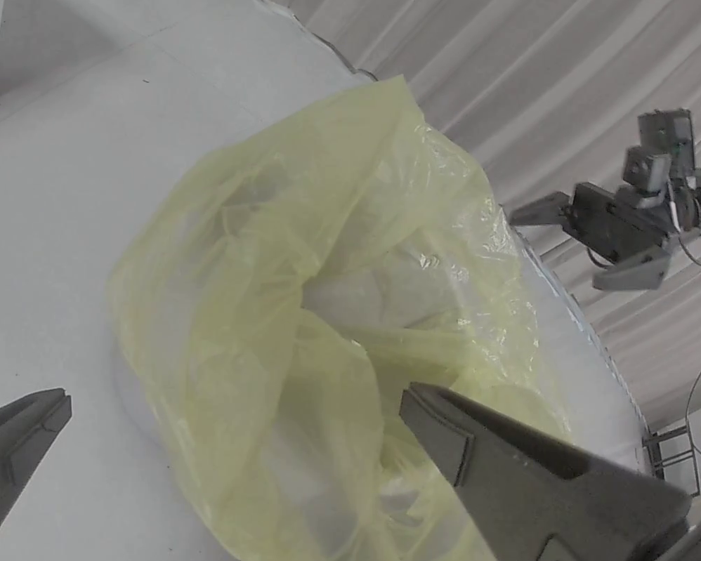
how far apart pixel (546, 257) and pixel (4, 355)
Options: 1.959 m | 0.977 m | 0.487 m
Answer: 1.959 m
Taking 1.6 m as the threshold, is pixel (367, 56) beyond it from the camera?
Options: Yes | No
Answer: No
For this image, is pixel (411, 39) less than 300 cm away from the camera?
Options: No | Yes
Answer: Yes
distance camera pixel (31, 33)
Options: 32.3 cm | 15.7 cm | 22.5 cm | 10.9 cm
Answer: 32.3 cm
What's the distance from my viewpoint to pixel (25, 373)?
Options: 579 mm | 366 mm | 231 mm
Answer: 231 mm
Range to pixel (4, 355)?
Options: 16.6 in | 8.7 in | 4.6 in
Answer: 8.7 in
